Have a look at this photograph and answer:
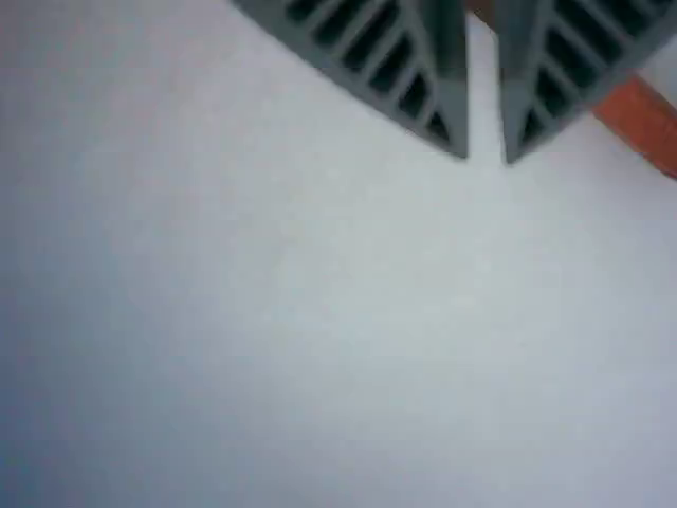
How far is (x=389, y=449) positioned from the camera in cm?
7.8

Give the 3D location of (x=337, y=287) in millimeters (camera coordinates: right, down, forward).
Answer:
(1, 5, 63)

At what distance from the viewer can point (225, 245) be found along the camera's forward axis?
0.061m

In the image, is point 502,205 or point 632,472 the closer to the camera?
point 502,205

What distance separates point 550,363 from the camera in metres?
0.068

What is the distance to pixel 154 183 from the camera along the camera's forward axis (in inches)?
2.27

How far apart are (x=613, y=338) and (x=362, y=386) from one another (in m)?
0.035

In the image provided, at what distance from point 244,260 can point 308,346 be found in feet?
0.053

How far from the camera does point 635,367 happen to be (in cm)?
6.7

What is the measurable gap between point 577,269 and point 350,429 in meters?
0.041

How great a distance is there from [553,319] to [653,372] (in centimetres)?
1.8

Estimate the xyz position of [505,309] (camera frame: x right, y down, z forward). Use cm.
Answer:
(2.3, 0.8, 6.4)

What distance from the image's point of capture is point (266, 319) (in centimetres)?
6.7

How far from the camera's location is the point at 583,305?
6.3 centimetres

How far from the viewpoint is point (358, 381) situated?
71 millimetres
